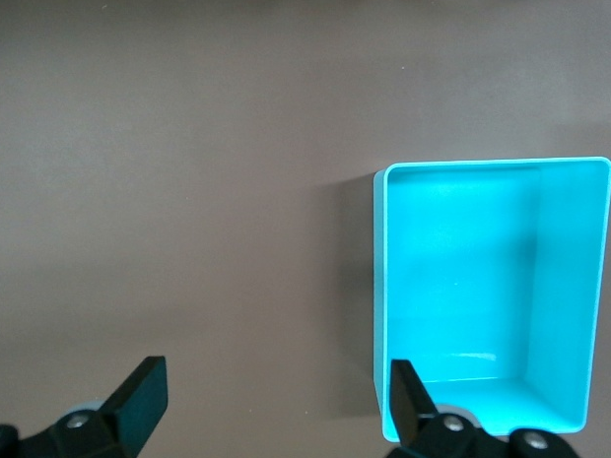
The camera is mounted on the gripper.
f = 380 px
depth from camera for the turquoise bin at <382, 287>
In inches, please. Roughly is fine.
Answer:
17 inches.
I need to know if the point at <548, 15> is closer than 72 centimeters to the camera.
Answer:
Yes.
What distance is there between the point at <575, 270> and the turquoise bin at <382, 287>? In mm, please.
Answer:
227 millimeters.
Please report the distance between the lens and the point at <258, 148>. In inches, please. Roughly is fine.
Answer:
19 inches.
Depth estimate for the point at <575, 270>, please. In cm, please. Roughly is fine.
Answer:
44 centimeters.
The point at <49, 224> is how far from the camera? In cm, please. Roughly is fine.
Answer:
49 centimeters.
